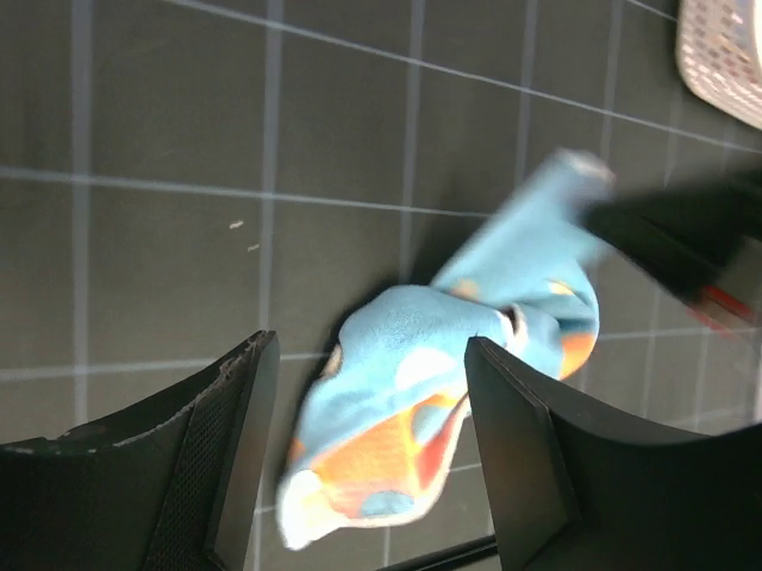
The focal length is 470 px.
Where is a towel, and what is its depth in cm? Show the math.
Pixel: (385, 409)
Edge pixels: (277, 520), (581, 230)
Apparent size = sqrt((581 - 277)**2 + (520 - 230)**2) = 420 px
True size ~ 28.0 cm
Depth = focal length * true size / apparent size = 470 * 28.0 / 420 = 31.3 cm
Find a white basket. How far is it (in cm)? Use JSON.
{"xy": [718, 54], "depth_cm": 43.7}
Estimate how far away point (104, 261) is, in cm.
26.5
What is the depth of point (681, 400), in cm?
54.0
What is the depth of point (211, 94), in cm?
28.2
